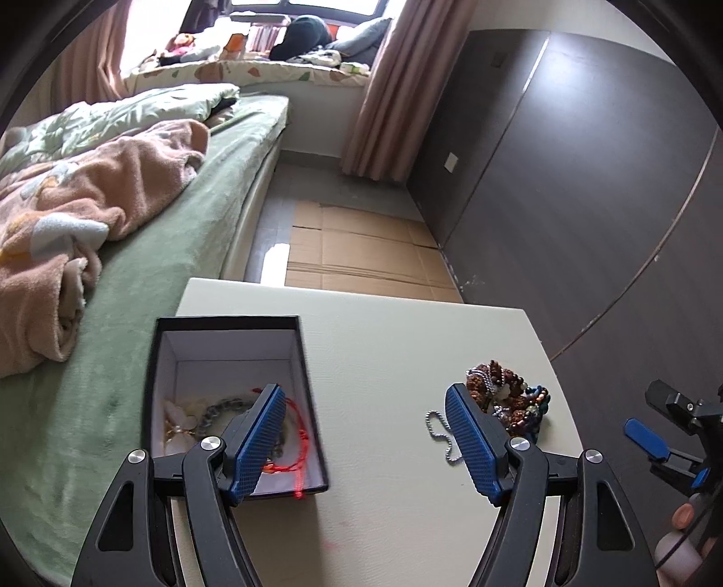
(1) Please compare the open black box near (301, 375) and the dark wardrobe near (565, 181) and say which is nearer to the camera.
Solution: The open black box.
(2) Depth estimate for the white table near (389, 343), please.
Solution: 26.8 cm.
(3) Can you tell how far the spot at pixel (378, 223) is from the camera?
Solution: 127.5 cm.
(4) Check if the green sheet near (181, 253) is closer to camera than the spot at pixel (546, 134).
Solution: Yep.
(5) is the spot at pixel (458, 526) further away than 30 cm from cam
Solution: Nope.
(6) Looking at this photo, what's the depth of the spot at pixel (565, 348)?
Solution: 59.2 cm.
